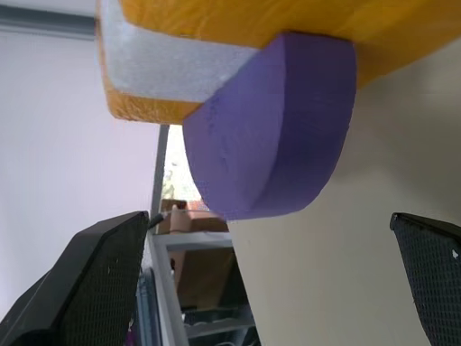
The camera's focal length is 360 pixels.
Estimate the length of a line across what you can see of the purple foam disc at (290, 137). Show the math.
Real size ≈ 4.7 cm
Opposite edges: (234, 76), (328, 178)
Apparent size = √((328 − 234)² + (178 − 76)²) = 139 px
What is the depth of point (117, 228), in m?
0.08
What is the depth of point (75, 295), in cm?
6.1
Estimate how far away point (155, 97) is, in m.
0.14
